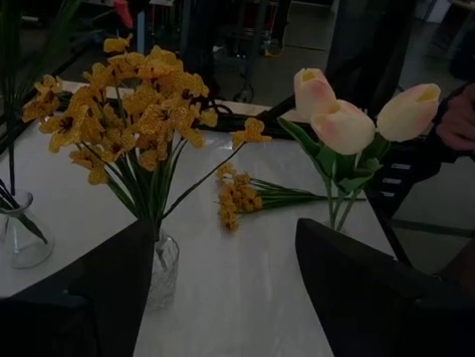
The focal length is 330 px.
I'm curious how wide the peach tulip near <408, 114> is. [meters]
0.03 m.
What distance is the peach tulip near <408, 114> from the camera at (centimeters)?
22 cm.
